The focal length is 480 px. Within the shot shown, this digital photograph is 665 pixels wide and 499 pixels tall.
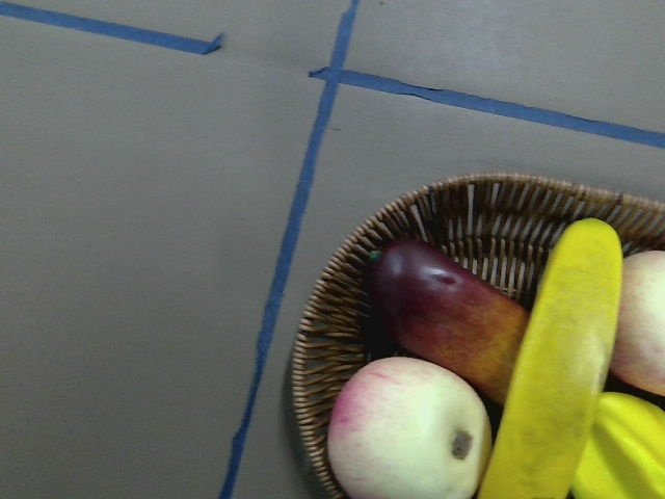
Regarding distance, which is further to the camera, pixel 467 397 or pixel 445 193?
pixel 445 193

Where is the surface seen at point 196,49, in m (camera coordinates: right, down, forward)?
(-0.098, -0.141, 0.342)

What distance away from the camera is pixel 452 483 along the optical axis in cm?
22.8

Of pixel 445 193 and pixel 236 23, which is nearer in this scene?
pixel 445 193

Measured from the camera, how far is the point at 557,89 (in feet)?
1.067

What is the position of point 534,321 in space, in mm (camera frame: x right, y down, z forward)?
(97, 36, 233)

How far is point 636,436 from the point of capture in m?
0.202

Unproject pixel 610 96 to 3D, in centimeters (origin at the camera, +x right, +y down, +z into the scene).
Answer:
(18.6, -10.2, 32.3)

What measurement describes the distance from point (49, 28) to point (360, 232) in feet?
0.917

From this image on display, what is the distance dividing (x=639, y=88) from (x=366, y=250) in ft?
0.715

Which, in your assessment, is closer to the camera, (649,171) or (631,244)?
(631,244)

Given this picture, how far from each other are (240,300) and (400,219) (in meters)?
0.123

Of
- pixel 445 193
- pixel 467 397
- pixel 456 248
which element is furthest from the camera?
pixel 456 248

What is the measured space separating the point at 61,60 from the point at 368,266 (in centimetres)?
27.0

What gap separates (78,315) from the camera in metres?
0.332

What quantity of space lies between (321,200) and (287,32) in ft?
0.401

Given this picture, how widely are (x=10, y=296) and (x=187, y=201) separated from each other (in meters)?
0.141

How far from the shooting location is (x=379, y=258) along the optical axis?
27.6cm

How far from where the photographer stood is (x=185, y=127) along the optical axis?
0.338 m

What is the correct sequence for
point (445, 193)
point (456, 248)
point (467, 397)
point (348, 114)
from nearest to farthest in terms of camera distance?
point (467, 397) → point (445, 193) → point (456, 248) → point (348, 114)

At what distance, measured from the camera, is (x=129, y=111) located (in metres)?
0.342

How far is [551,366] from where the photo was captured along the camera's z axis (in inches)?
8.64

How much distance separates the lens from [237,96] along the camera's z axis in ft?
1.108
